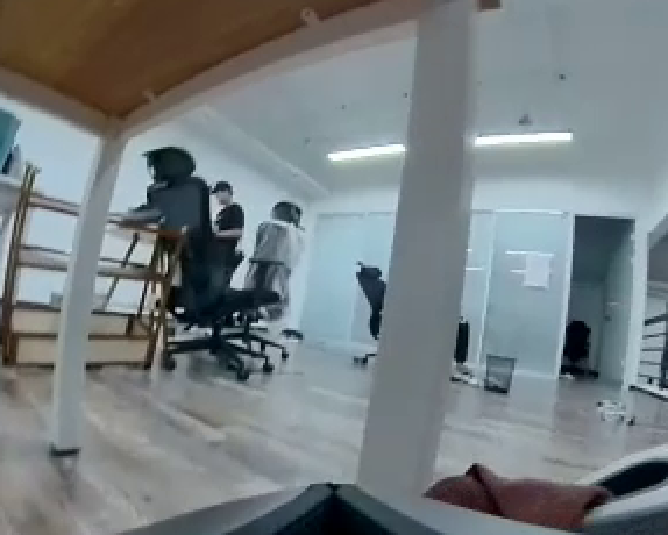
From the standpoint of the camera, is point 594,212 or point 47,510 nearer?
point 47,510

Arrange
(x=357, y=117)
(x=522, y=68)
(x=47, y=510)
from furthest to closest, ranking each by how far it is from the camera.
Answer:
(x=357, y=117) > (x=522, y=68) > (x=47, y=510)

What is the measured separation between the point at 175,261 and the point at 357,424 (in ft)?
3.51

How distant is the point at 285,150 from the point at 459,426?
200.97 inches

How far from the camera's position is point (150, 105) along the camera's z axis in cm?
61.6

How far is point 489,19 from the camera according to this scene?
10.778 feet

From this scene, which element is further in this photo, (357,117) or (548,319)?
(357,117)

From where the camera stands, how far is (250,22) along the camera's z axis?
0.42 metres

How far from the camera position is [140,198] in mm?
3937

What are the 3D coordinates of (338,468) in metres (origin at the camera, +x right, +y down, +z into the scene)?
(0.012, 0.488, 0.766)

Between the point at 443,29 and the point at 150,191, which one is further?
the point at 150,191

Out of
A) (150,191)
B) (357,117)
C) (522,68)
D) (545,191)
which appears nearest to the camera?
(150,191)

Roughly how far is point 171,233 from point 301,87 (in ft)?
14.29

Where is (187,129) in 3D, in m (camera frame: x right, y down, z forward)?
(-1.967, -1.920, 4.502)

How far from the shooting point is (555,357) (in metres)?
4.16

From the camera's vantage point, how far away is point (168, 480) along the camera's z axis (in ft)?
1.89

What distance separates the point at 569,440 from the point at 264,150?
4985mm

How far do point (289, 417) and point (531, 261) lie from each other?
14.962 feet

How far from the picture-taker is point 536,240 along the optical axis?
462.3 cm

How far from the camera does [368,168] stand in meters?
6.24

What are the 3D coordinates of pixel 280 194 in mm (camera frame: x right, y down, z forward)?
(-936, -1303, 6160)

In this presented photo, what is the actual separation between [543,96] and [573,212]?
1.63 meters

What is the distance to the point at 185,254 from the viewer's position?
1.60m
